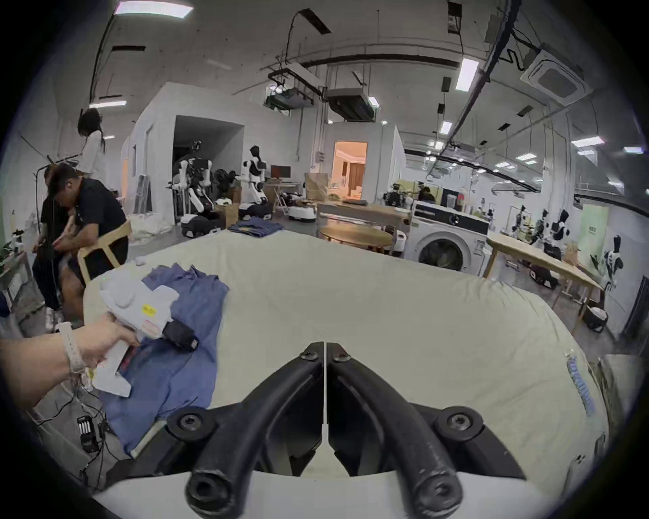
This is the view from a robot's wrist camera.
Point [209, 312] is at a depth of 41.6 cm.
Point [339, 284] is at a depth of 64.8 cm.
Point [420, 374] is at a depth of 32.1 cm.
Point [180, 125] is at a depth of 279.5 cm.
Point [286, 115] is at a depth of 503.3 cm.
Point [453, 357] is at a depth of 35.4 cm.
